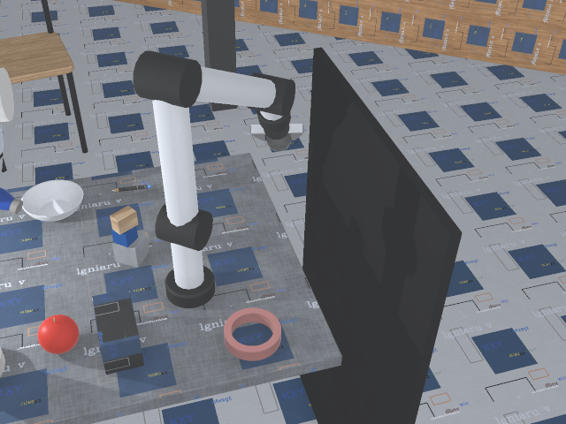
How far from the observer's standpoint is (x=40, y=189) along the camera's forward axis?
58.87 inches

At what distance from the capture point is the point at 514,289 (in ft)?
8.597

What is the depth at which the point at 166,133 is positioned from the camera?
40.84 inches

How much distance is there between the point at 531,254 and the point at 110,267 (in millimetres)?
1977

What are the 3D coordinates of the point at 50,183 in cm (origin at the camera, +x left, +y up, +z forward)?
(51.7, 6.4, 150.3)

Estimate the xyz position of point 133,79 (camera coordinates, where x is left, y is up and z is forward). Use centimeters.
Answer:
(21.8, 19.4, 98.6)

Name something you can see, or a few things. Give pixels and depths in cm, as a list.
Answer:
- box (118, 331): 112.5 cm
- block (124, 220): 128.7 cm

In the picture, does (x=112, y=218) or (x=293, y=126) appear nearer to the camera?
(x=112, y=218)

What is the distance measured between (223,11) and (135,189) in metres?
1.959

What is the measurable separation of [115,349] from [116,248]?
272 mm

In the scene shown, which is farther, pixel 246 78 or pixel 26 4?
pixel 26 4

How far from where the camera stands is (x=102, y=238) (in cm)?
141.4

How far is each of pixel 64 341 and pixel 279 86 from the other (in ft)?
1.960

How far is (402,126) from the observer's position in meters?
3.520

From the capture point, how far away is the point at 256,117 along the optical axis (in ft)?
11.709

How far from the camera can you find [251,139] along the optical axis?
340.4 centimetres

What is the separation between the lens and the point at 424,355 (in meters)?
1.246
